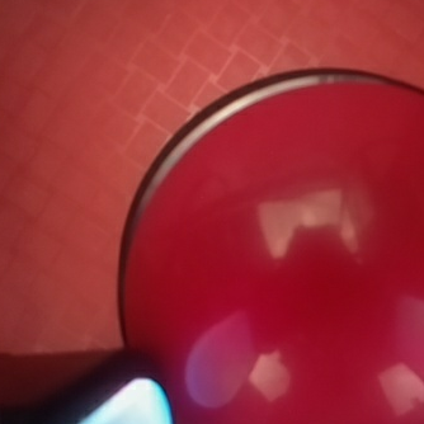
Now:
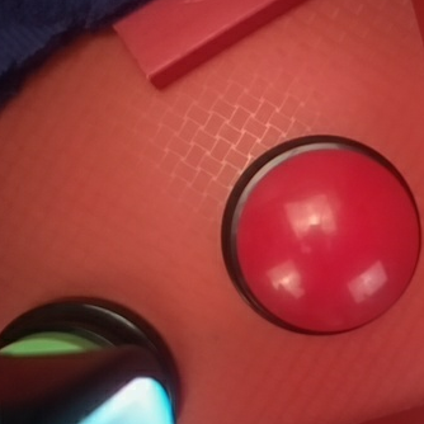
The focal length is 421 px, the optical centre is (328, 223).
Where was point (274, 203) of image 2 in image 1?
[217, 210]
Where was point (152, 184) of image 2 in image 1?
out of view
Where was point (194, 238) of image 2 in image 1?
[74, 268]
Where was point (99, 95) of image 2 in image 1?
out of view
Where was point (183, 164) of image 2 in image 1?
[58, 118]
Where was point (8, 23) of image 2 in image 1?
out of view
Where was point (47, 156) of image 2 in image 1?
out of view
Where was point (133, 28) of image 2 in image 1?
out of view
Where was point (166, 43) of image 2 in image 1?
out of view
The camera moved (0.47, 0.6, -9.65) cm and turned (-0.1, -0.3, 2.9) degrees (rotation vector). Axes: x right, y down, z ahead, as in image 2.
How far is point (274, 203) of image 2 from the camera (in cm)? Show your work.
Match in image 1: (217, 210)
Lens distortion: small
With the camera's turn undone = (217, 210) rotated by (0.1, 0.3, -2.9) degrees = (219, 215)
Disparity in x = 219 - 274 = -55 px
Pixels from centre = 219 - 328 = -109 px
Depth = (focal length * move right - pixels from centre * move ahead) / disparity = (421 * 0.47 - (-109) * (-9.65)) / (-55) = (197.87 - 1051.85) / (-55) = -853.98 / (-55) = 15.5 cm
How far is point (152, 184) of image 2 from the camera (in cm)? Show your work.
Match in image 1: out of view, so can't triangulate
Depth by eye: about 18.5 cm
